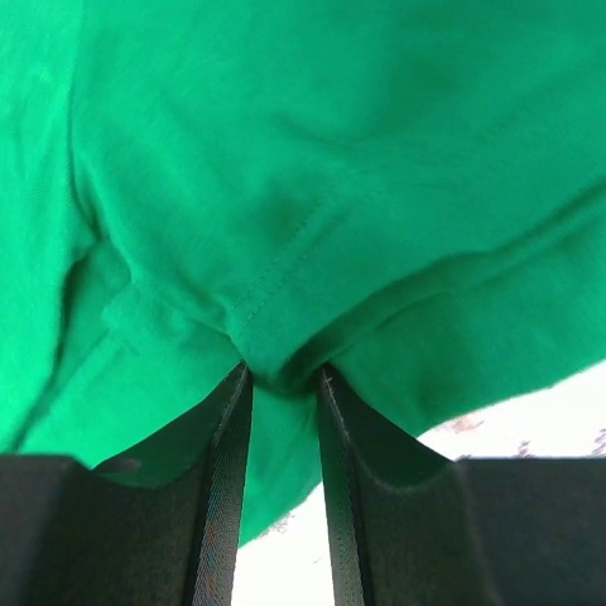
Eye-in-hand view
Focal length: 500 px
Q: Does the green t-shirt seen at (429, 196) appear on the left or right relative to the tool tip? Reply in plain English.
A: I'm going with right.
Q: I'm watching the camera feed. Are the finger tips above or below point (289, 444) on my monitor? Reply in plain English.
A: The finger tips appear above point (289, 444) in the photo.
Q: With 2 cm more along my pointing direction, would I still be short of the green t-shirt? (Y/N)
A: N
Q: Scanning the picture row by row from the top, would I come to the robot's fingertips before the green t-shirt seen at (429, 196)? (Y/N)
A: N.
